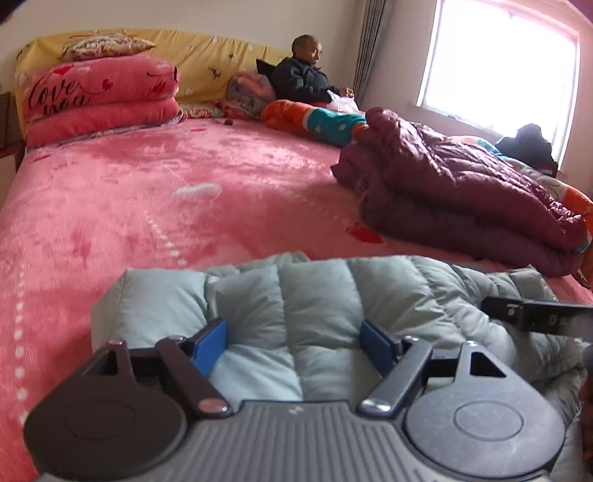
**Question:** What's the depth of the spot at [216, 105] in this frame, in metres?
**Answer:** Approximately 1.329 m.

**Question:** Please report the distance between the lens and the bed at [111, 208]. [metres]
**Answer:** 0.304 m or so.

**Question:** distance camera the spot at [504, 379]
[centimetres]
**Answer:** About 5.9 cm from the camera.

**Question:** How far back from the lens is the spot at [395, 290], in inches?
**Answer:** Close to 6.7 in.

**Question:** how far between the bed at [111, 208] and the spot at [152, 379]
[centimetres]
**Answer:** About 31.4 cm apart.

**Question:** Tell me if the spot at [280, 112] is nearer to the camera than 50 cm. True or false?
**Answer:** False

